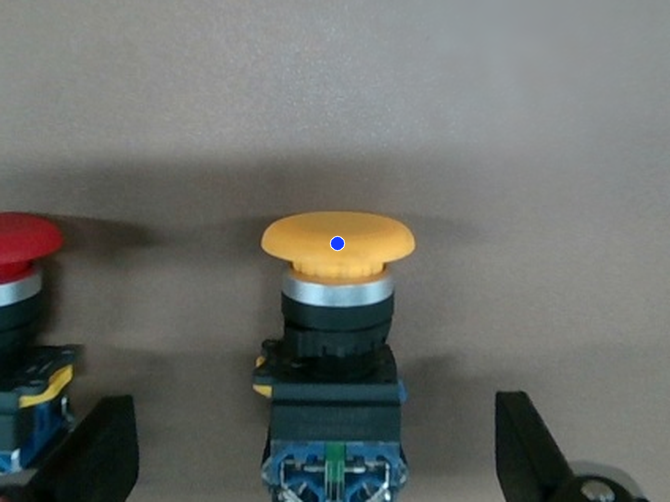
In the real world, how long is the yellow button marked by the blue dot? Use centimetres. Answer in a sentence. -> It's 4.0cm long.
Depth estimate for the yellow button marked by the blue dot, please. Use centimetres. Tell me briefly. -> Around 15.5cm.
